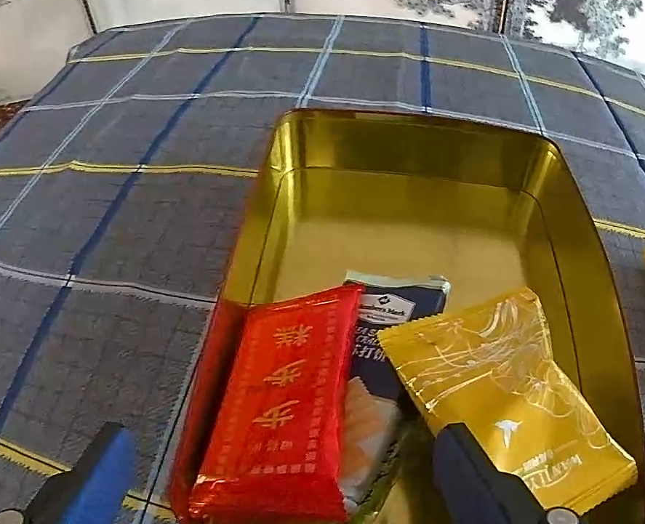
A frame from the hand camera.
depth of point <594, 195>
28.8 cm
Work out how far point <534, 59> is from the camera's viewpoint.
44.1 cm
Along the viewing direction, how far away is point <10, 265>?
25.0 cm
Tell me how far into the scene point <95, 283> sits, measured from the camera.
23.9 cm
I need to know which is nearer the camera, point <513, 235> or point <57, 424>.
Point <57, 424>
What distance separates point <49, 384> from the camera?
19.6 cm
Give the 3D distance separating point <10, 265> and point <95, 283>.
7.9 cm
